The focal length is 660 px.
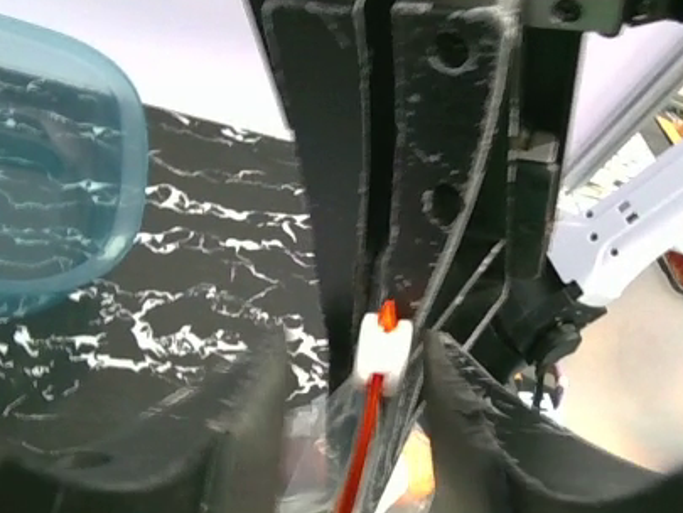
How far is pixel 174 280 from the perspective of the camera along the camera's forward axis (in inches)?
20.53

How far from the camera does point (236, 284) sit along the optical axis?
0.547 metres

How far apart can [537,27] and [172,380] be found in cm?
39.0

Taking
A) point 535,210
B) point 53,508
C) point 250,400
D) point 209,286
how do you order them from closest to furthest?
point 53,508
point 250,400
point 535,210
point 209,286

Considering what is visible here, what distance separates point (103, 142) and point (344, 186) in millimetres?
482

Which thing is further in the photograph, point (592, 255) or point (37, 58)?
point (37, 58)

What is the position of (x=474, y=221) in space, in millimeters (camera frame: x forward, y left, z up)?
(162, -33, 9)

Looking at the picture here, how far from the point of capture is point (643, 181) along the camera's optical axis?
454mm

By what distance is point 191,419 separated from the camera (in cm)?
9.1

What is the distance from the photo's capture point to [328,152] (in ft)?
0.478

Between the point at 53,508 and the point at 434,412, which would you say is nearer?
the point at 53,508

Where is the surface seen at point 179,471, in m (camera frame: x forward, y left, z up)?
(0.069, 0.017, -0.023)

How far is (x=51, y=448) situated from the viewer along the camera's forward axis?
404 millimetres

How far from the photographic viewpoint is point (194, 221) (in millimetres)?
569

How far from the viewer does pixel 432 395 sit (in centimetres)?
13.0

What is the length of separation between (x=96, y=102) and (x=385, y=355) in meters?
0.526

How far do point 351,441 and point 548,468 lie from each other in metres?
0.096

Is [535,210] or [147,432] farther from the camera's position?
[535,210]

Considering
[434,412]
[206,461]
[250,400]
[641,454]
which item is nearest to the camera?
[206,461]

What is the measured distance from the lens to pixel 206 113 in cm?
66.3

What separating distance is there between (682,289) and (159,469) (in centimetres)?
92.0

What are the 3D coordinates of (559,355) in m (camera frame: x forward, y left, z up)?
(0.514, -0.173, -0.078)

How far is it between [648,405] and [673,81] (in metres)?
0.380
